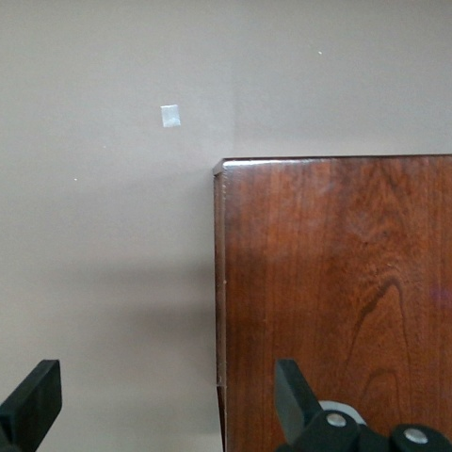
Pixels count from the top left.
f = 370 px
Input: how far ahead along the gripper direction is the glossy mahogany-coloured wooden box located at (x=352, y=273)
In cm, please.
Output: about 17.4 cm
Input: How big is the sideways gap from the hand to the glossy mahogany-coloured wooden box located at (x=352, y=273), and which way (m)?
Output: 0.159 m right
